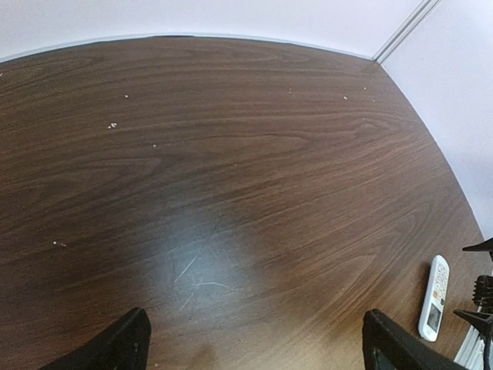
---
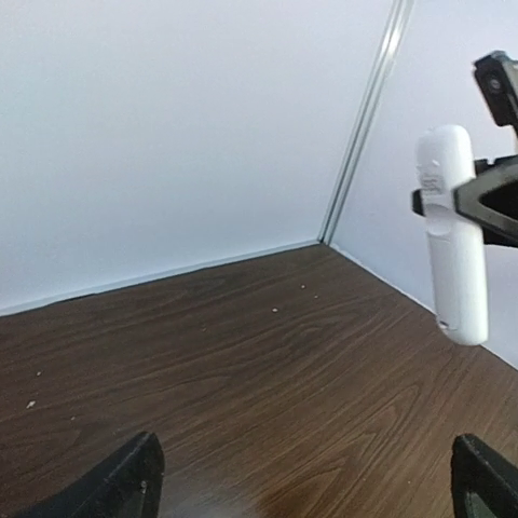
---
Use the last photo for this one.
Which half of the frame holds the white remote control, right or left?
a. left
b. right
b
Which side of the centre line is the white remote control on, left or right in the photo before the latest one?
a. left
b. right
b
